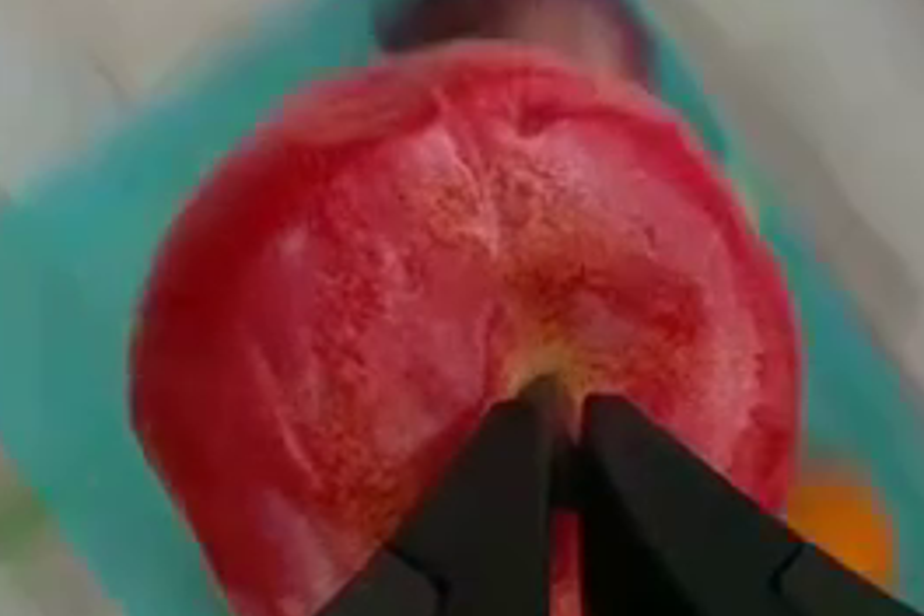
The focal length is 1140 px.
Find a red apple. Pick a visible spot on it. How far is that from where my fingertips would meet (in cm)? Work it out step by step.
Where the fingertips would meet: pixel (584, 463), depth ~ 10.9 cm
Red apple: pixel (467, 229), depth ~ 11.4 cm
Ahead = object depth - fingertip depth = 11.4 - 10.9 = 0.5 cm
Right of the fingertips ~ -1.1 cm
Down from the fingertips ~ -2.2 cm
Distance = sqrt(ahead**2 + right**2 + down**2) = sqrt(0.5**2 + (-1.1)**2 + (-2.2)**2) = 2.5 cm
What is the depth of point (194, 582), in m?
0.344
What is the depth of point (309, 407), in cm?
11.2
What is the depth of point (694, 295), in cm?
12.0
